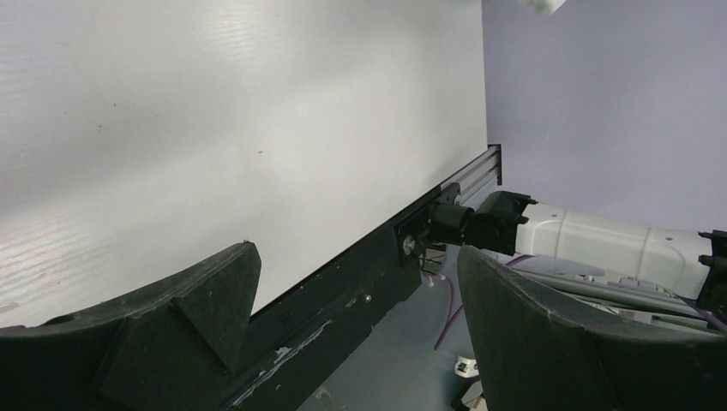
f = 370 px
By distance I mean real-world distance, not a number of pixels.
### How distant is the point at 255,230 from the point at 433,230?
roughly 316 millimeters

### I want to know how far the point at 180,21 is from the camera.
Depth: 273 millimeters.

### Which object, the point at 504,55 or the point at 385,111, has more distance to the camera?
the point at 504,55

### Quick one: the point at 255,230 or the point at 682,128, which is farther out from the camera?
The point at 682,128 is more distant.

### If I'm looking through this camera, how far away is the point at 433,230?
It's 587 millimeters away.

